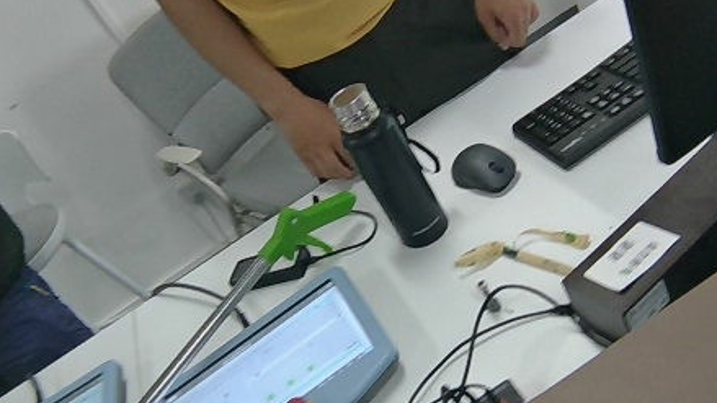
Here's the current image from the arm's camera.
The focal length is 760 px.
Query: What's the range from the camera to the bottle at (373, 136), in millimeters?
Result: Seen from the camera, the bottle at (373, 136) lies at a depth of 897 millimeters.
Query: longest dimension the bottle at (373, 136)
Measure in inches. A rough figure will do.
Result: Measured along its longest side, the bottle at (373, 136) is about 9 inches.
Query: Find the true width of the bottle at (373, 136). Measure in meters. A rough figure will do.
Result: The width across the bottle at (373, 136) works out to 0.07 meters.
